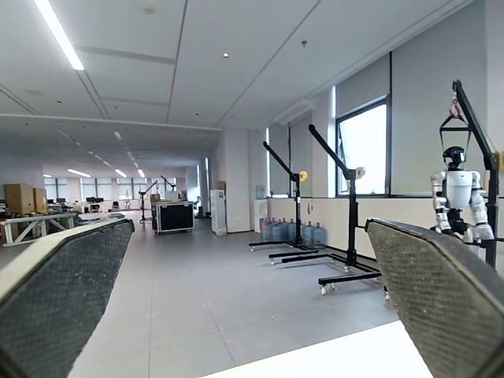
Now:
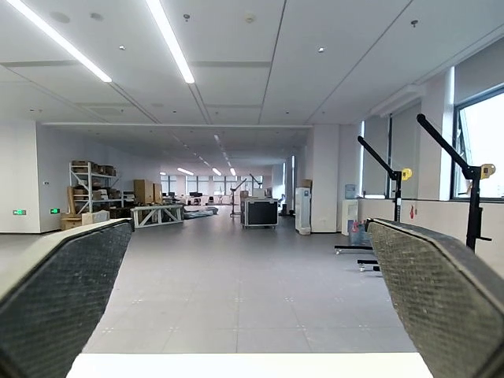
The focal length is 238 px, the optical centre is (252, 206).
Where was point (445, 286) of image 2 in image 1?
on the gripper
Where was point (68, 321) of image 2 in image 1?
on the gripper
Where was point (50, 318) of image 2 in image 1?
on the gripper
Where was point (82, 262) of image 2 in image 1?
on the gripper
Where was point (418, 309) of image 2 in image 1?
on the gripper
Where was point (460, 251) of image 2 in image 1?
on the gripper
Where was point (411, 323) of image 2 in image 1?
on the gripper
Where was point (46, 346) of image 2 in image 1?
on the gripper
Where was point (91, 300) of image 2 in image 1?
on the gripper
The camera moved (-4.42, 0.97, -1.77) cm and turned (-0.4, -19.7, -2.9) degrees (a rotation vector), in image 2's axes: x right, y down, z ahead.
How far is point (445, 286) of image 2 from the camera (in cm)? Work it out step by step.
Match in image 1: it moves with the camera, so can't triangulate
Depth by eye ~ 5.7 cm
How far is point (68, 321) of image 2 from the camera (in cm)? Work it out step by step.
Match in image 1: it moves with the camera, so can't triangulate
Depth by eye ~ 6.0 cm
